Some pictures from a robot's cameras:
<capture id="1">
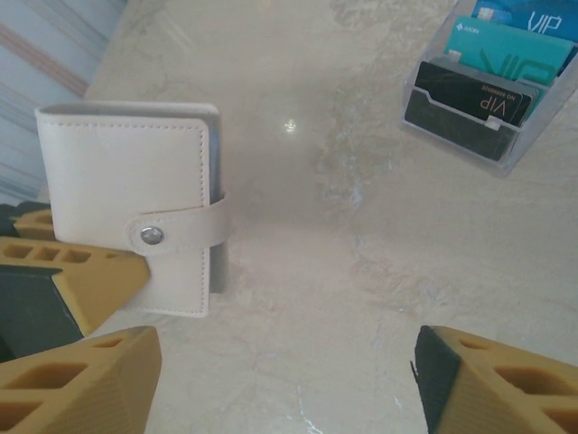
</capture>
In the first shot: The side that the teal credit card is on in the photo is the right.
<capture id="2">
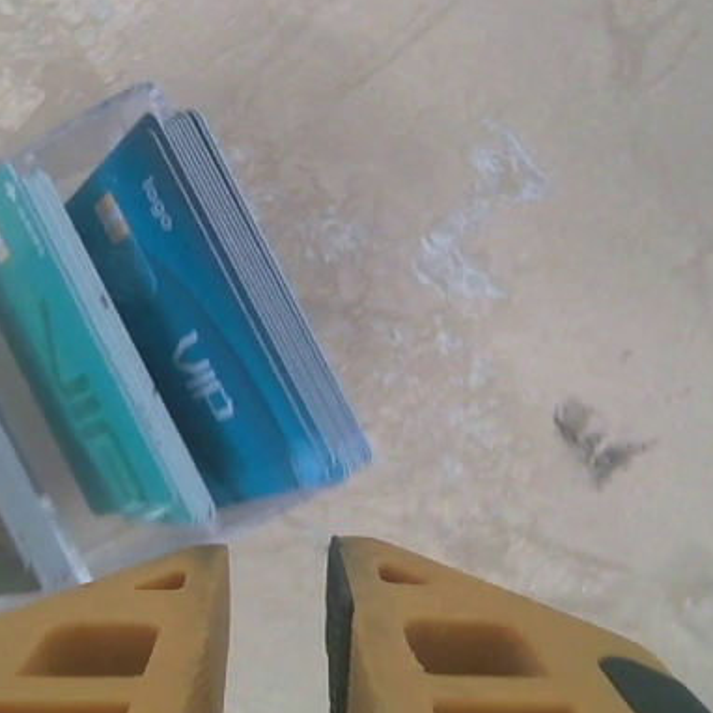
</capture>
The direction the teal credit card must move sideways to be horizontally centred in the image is right.
